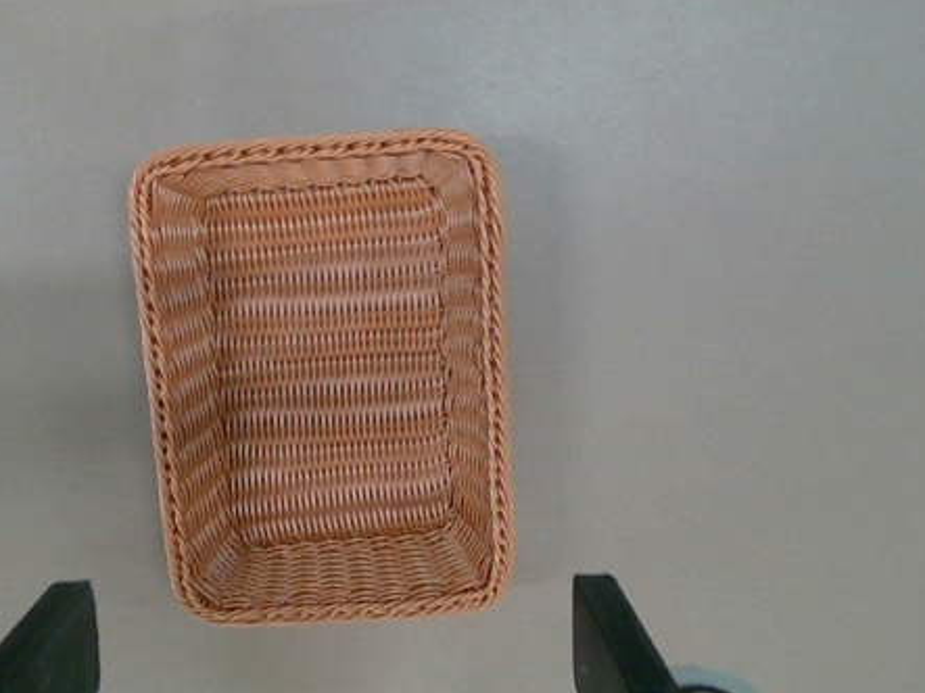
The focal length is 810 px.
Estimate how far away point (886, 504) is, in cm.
61.2
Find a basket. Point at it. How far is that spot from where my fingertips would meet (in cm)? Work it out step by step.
Where the fingertips would meet: at (336, 591), depth ~ 16.4 cm
Basket: at (320, 376), depth ~ 60.1 cm
Ahead = object depth - fingertip depth = 60.1 - 16.4 = 43.7 cm
Right of the fingertips ~ -4.0 cm
Down from the fingertips ~ -0.1 cm
Straight-line distance = sqrt(ahead**2 + right**2 + down**2) = sqrt(43.7**2 + (-4.0)**2 + (-0.1)**2) = 43.9 cm
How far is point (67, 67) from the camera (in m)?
0.565
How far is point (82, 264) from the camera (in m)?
0.588
